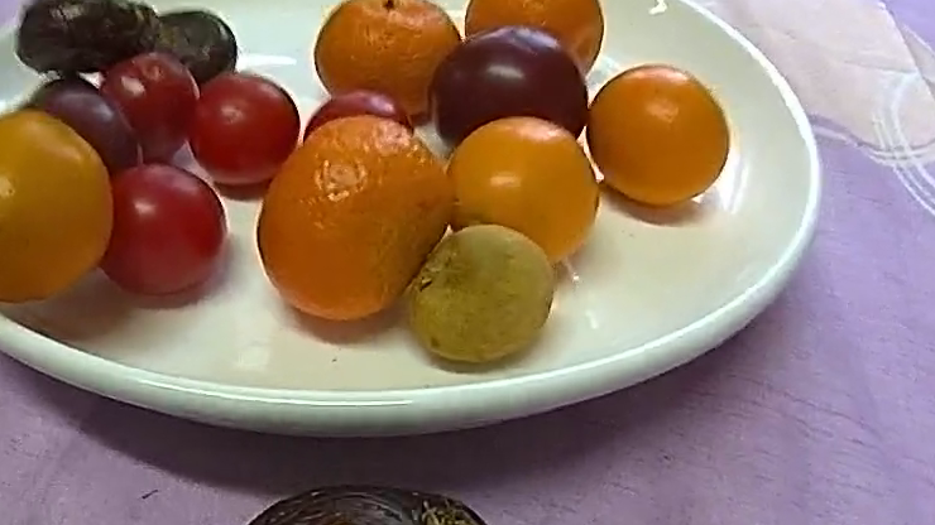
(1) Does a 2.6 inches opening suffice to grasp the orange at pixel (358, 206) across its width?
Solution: Yes
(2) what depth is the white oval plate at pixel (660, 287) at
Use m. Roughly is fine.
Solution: It's about 0.18 meters away.
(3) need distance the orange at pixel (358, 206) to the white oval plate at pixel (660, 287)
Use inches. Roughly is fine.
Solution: Roughly 3 inches in a straight line.
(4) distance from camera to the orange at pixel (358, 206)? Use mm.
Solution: The camera is 148 millimeters from the orange at pixel (358, 206).
